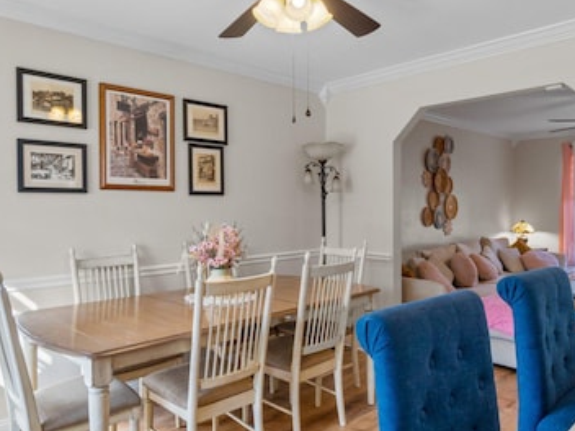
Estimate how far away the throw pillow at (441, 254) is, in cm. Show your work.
Endpoints: (422, 254), (456, 249)
True span: about 38.7 cm
Span in pixels = sqrt((456 - 422)^2 + (254 - 249)^2) = 34 px
Focal length: about 460 px
Depth = focal length * true span / span in pixels = 460 * 38.7 / 34 = 523.6 cm
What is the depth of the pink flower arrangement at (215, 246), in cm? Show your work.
Endpoints: (187, 247), (243, 247)
True span: about 30.9 cm
Span in pixels = 243 - 187 = 56 px
Depth = focal length * true span / span in pixels = 460 * 30.9 / 56 = 253.8 cm
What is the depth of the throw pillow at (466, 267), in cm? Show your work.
Endpoints: (458, 251), (469, 287)
True span: about 40.9 cm
Span in pixels = sqrt((469 - 458)^2 + (287 - 251)^2) = 38 px
Depth = focal length * true span / span in pixels = 460 * 40.9 / 38 = 495.1 cm
